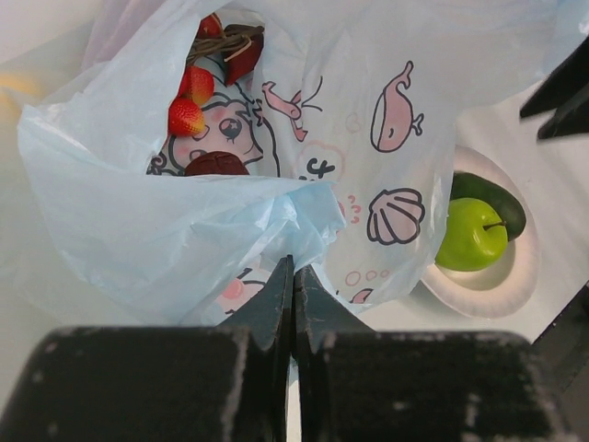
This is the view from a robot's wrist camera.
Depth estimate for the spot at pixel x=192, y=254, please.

6.3 inches

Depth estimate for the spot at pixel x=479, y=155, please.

17.8 inches

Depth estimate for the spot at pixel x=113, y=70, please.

8.0 inches

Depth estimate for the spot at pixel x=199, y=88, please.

13.9 inches

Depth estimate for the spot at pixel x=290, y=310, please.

3.7 inches

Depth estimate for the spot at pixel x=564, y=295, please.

19.1 inches

